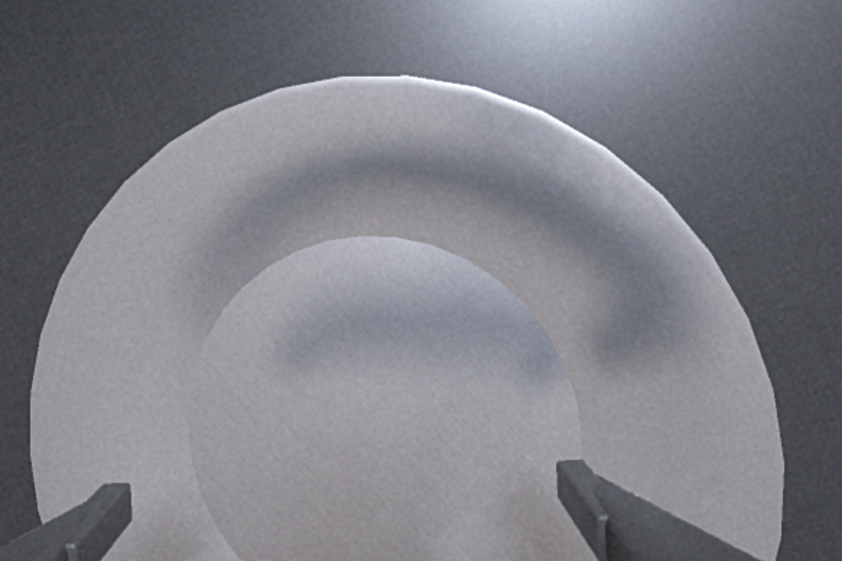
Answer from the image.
Query: Please say distance from gripper finger tip until pixel (230,71). No need to be exact. Use a full sentence.
Result: From the fingertips, the distance to pixel (230,71) comes to 6 in.
Query: Which of the plate seen at (396,341) and pixel (574,28) is closer to the fingertips of the robot arm? Use a full sentence.
Result: Comparing distances from the fingertips to the plate seen at (396,341) and to pixel (574,28), the shorter one belongs to the plate seen at (396,341).
Query: left or right of the gripper, pixel (249,305)? Use a full sentence.
Result: In this image, pixel (249,305) sits on the gripper's left.
